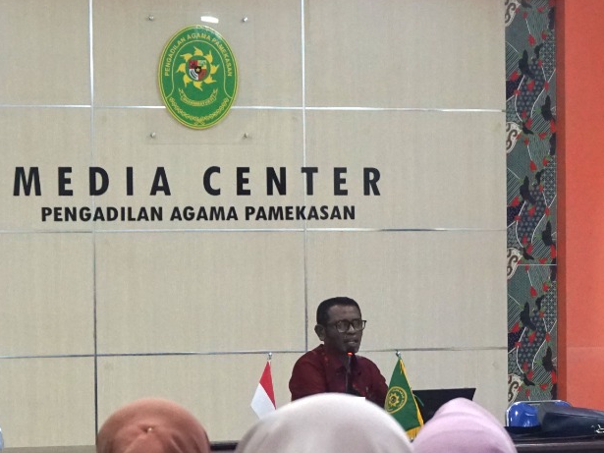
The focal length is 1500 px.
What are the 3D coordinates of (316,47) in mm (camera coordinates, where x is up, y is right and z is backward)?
(900, 78, -7712)

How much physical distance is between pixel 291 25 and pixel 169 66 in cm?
65

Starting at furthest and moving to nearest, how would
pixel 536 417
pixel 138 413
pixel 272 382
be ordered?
pixel 272 382 > pixel 536 417 > pixel 138 413

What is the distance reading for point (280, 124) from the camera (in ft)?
25.2

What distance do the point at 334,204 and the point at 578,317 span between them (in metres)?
1.40

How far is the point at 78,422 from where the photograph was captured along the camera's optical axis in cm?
749

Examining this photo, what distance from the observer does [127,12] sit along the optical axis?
758 cm

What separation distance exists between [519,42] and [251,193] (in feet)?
5.28

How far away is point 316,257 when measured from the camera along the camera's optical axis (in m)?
7.69

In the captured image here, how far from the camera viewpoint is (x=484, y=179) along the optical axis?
785cm

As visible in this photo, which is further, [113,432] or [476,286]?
[476,286]

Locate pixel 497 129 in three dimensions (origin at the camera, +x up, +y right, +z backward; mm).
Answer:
(506, 1019, -7850)

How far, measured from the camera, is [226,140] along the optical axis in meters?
7.63

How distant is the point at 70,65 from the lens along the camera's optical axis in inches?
297

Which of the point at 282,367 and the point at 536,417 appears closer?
the point at 536,417

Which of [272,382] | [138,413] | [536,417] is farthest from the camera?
[272,382]

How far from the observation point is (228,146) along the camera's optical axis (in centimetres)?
764

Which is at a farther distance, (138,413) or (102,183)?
(102,183)

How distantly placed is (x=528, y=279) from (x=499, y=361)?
457 mm

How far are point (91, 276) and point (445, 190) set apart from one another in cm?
185

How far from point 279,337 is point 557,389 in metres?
1.50

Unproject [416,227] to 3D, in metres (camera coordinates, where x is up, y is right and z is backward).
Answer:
(0.00, 0.59, -7.77)

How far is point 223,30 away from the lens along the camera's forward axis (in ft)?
25.1
